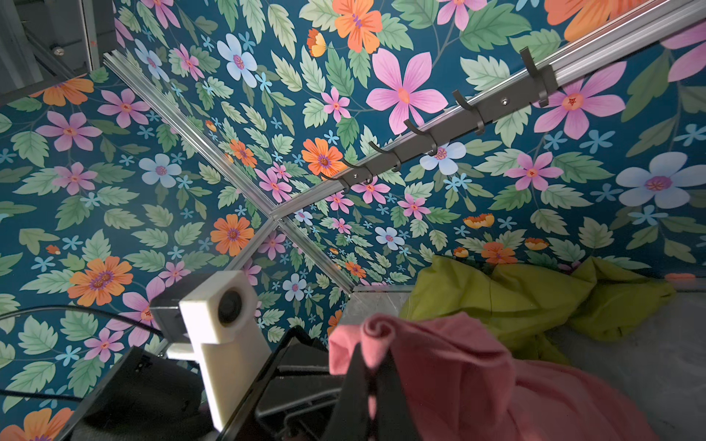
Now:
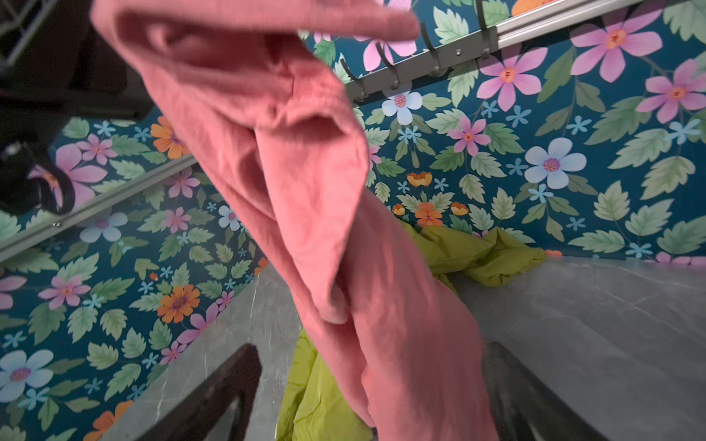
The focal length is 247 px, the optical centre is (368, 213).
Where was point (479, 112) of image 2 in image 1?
[541, 146]
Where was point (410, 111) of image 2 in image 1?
[454, 161]
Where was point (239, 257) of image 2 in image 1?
[310, 323]
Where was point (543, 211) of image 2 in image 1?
[655, 233]
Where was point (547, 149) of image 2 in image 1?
[648, 167]
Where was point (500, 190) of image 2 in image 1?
[587, 219]
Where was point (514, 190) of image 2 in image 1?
[607, 217]
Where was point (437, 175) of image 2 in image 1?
[500, 214]
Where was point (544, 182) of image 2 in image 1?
[651, 203]
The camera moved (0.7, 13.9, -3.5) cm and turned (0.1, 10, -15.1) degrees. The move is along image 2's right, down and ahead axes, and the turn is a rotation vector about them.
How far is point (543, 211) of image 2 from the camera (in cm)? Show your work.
In image 1: (655, 233)
Lens distortion: small
With the camera's turn undone = (655, 233) rotated by (-0.1, -10, 15.1) degrees = (558, 288)
Disparity in y = 288 - 211 = 77 px
Pixels from centre = 288 - 213 = 75 px
Depth = (focal length * move down - pixels from centre * move ahead) / disparity = (247 * 13.9 - 75 * (-3.5)) / 77 = (3433.3 - (-262.5)) / 77 = 3695.8 / 77 = 48.0 cm
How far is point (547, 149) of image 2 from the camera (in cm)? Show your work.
In image 1: (648, 167)
Lens distortion: small
With the camera's turn undone = (648, 167) rotated by (-0.1, -10, 15.1) degrees = (567, 232)
Disparity in y = 232 - 149 = 83 px
Pixels from centre = 232 - 213 = 19 px
Depth = (focal length * move down - pixels from centre * move ahead) / disparity = (247 * 13.9 - 19 * (-3.5)) / 83 = (3433.3 - (-66.5)) / 83 = 3499.8 / 83 = 42.2 cm
